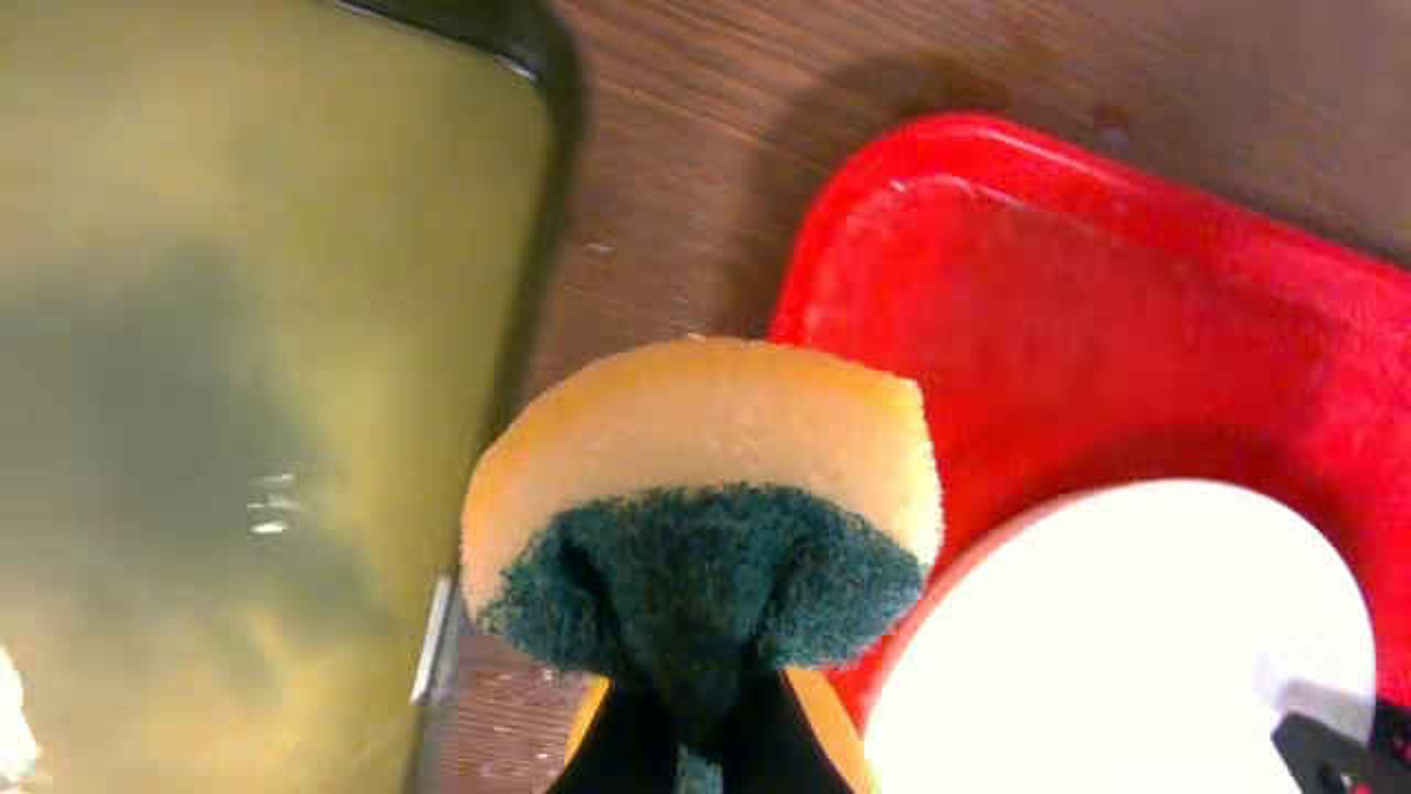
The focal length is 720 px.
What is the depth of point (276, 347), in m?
0.18
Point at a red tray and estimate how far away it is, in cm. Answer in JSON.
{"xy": [1134, 334], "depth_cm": 22.8}
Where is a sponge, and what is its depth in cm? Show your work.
Position in the image: (702, 517)
Edge pixels: (609, 679), (804, 351)
Apparent size = √((804 − 609)² + (679 − 351)²) = 382 px
Real size ≈ 4.0 cm
Distance = focal length × real size / apparent size = 720 × 4.0 / 382 = 7.5 cm
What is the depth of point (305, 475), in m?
0.19
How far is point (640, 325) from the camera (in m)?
0.20
